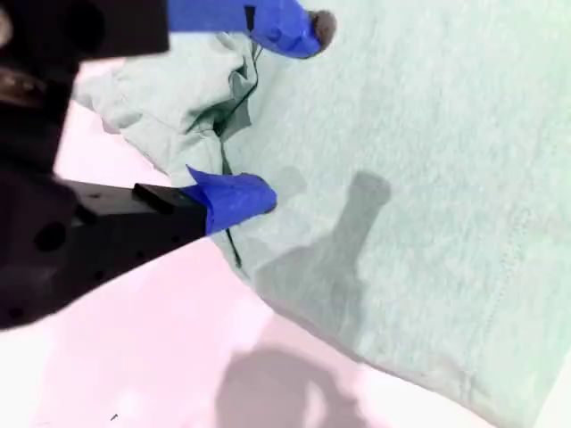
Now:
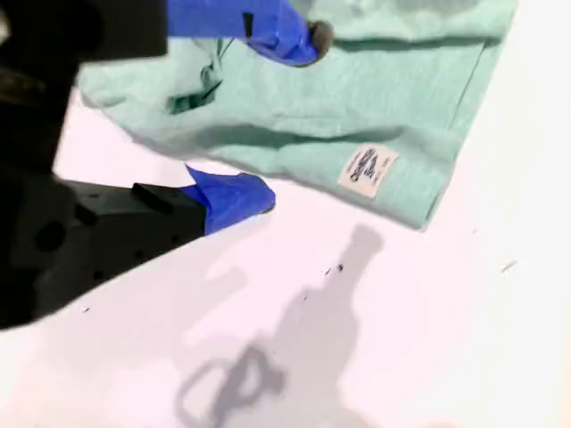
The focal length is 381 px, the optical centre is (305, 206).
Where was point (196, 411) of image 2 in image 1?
out of view
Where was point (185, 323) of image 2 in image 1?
out of view
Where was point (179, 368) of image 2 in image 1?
out of view
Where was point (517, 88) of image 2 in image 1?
out of view
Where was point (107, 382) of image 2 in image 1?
out of view
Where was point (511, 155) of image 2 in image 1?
out of view
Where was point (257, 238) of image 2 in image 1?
[363, 364]
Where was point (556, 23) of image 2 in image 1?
out of view
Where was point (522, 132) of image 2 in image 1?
out of view
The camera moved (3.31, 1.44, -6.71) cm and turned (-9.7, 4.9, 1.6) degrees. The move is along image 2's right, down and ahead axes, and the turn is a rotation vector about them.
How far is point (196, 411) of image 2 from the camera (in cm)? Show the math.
Same point in image 1: out of view, so can't triangulate
Depth ≈ 19.9 cm
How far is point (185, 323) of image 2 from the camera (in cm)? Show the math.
Same point in image 1: out of view, so can't triangulate
Depth ≈ 21.1 cm
